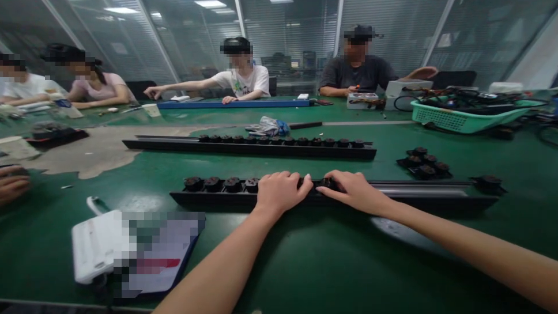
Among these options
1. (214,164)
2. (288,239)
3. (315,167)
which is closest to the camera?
(288,239)

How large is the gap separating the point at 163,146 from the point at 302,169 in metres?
0.53

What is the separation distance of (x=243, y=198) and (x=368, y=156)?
15.51 inches

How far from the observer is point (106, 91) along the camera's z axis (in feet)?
5.56

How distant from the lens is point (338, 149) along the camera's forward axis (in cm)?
54.2

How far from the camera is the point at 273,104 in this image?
120.6 cm

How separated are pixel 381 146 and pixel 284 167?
0.36 meters

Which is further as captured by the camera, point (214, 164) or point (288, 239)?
point (214, 164)

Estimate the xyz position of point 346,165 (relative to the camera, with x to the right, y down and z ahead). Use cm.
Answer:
(19.9, 3.5, 51.1)

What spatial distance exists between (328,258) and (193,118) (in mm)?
1490

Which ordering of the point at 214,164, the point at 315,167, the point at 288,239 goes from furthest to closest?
the point at 214,164 > the point at 315,167 > the point at 288,239

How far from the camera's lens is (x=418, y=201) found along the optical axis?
0.34m

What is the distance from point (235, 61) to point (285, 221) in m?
1.64

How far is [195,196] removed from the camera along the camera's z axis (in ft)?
1.26

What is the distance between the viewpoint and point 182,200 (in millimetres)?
387

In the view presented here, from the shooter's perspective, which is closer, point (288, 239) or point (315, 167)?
point (288, 239)

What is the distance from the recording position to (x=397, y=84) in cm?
98.2

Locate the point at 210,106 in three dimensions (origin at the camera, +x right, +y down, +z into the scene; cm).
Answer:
(-46.1, -46.1, 130.4)

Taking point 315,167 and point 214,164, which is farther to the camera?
point 214,164

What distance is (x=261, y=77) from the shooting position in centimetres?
157.1

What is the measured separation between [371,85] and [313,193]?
162.2 centimetres

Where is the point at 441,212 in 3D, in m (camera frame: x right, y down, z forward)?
(0.336, 0.150, 0.337)

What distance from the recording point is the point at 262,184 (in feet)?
1.11
